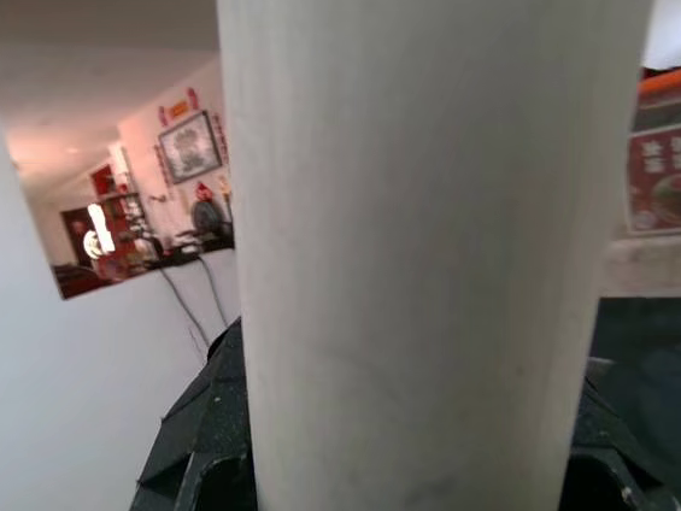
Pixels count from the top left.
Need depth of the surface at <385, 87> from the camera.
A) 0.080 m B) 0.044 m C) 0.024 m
B
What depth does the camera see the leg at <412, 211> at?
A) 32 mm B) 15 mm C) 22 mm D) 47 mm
D
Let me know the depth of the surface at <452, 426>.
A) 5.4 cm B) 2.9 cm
A
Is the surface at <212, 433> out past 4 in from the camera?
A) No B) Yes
A
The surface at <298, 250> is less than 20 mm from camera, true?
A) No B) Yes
A
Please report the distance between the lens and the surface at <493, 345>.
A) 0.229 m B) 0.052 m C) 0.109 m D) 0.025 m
B
